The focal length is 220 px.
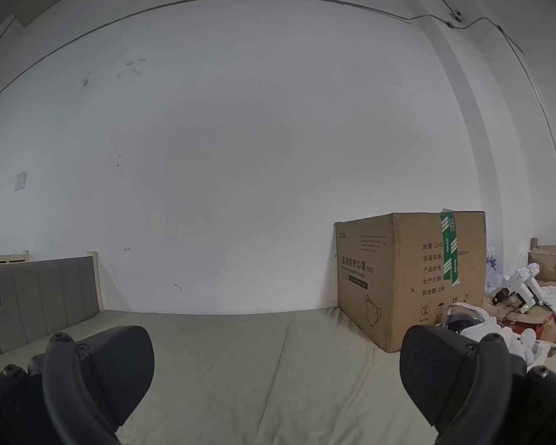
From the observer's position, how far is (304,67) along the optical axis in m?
1.337

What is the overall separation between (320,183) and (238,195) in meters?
0.486

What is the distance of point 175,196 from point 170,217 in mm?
122

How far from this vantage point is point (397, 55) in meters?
1.433

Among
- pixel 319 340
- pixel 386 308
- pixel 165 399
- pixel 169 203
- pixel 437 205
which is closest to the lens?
pixel 165 399

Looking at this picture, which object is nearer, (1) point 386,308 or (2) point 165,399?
(2) point 165,399

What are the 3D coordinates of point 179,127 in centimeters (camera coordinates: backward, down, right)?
(-123.2, -59.7, -61.9)

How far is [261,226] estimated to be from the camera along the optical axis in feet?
4.063

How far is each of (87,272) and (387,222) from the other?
5.203 ft

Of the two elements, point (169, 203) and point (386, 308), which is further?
point (169, 203)

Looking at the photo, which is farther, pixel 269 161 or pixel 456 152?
pixel 456 152

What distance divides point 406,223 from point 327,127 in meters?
0.895

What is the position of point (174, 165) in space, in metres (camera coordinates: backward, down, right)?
(-1.215, -0.341, -0.619)

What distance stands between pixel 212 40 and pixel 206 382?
6.791 ft

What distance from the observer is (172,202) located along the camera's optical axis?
1200mm

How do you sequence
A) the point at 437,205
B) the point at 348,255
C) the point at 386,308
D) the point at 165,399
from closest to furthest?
the point at 165,399 → the point at 386,308 → the point at 348,255 → the point at 437,205

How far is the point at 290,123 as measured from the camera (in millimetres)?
1294

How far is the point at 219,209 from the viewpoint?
122.3 centimetres

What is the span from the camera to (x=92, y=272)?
1.054 metres

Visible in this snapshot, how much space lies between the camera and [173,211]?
1.198m

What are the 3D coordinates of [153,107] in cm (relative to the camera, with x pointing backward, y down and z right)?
(-122.6, -78.3, -84.1)

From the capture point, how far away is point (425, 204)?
52.85 inches

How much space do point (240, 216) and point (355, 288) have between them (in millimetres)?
718
